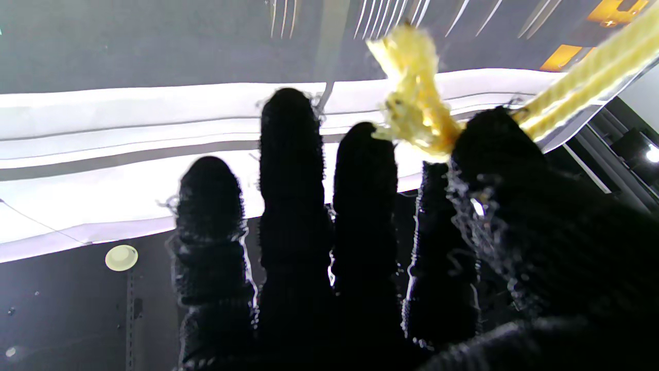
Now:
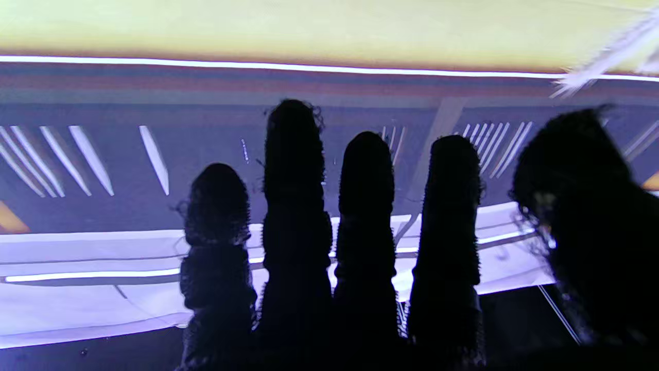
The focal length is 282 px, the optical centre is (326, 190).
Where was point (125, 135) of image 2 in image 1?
out of view
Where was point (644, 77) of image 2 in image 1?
out of view
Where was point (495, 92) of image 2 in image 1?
out of view
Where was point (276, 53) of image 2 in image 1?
out of view
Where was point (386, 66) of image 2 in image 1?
out of view
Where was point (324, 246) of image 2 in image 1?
on the gripper
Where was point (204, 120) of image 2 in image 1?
out of view
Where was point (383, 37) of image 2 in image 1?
out of view
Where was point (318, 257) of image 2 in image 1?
on the gripper
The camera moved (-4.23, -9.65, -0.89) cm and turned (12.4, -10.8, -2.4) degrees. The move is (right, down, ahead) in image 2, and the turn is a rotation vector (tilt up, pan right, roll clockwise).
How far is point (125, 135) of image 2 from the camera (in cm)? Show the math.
Same point in image 1: out of view, so can't triangulate
Estimated depth ≈ 26.1 cm
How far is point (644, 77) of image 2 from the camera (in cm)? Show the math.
Same point in image 1: out of view, so can't triangulate
Estimated depth ≈ 33.1 cm
